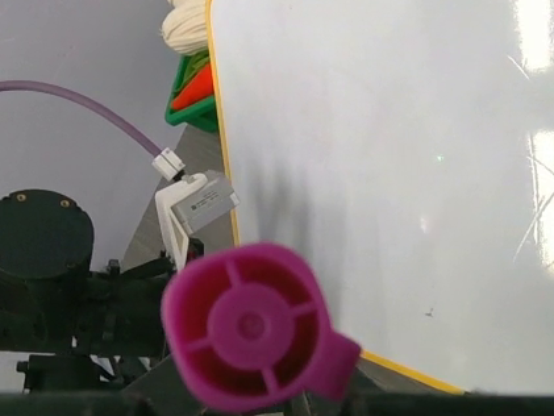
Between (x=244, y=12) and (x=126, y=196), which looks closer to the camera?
(x=244, y=12)

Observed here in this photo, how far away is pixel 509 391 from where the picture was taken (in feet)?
0.902

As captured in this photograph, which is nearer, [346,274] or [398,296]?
[398,296]

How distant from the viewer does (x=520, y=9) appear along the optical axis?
234mm

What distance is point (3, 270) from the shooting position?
247mm

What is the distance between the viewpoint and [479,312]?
11.12 inches

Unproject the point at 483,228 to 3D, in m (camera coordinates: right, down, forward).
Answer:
(0.108, 0.011, 0.270)

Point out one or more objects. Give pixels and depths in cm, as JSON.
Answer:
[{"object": "magenta-ended marker", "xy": [245, 325], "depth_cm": 6.5}]

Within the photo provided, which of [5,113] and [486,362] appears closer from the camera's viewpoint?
[486,362]

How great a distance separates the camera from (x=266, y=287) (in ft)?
0.219

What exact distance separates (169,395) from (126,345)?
26.6 cm

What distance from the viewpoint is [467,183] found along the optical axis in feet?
0.894

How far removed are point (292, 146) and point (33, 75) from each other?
1.528 ft

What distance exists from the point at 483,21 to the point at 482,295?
13.9 cm

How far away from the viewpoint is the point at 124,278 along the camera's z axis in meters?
0.339

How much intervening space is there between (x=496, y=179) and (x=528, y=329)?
7.9 centimetres

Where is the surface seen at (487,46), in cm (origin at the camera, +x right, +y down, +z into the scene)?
(9.9, -7.6, 24.9)

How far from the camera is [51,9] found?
0.675 m
